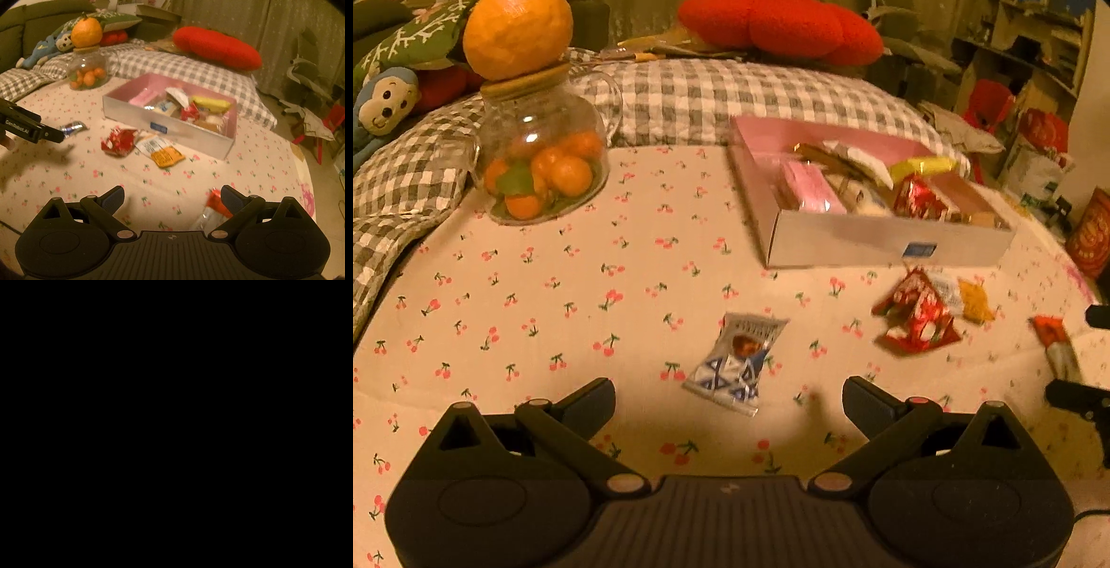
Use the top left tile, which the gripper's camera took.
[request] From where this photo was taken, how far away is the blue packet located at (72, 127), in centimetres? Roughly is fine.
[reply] 25 cm.
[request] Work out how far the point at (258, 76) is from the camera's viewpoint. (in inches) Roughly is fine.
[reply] 65 in.
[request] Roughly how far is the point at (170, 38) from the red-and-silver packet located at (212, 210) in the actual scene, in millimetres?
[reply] 666 mm.
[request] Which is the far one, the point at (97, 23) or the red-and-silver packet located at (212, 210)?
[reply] The point at (97, 23).
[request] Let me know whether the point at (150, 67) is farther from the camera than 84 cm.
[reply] No.
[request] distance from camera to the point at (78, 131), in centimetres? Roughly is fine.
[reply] 27 cm.
